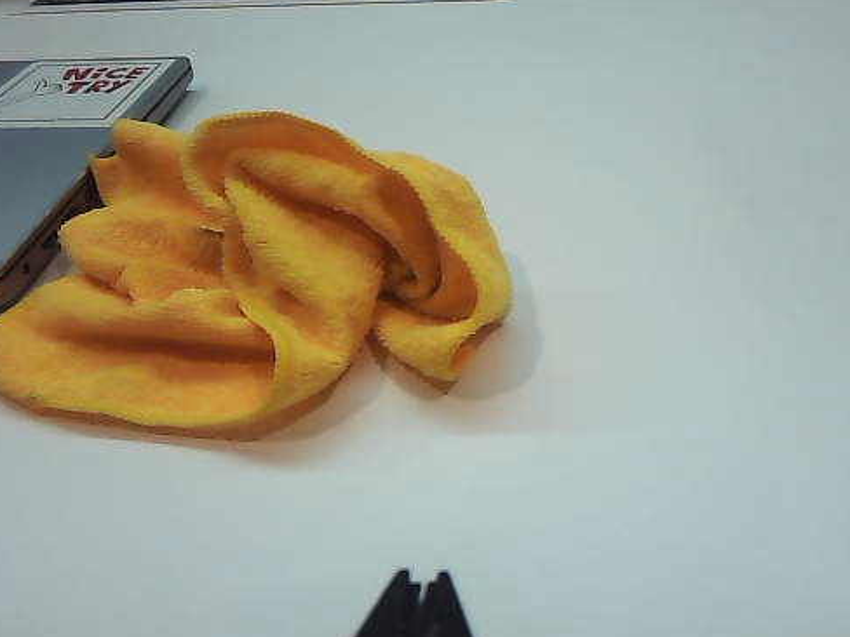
What is the distance between the camera and the rag at (255,275)? ~29.0 centimeters
Side offset from my fingertips to the rag at (255,275)? 8.5 centimeters to the left
To get my fingers lined up with the white sticker at (80,86), which way and how far do I move sideways? 23.4 centimeters to the left
Still short of the white sticker at (80,86) after the jaws advance 91 centimeters straight ahead? Return a boolean. false
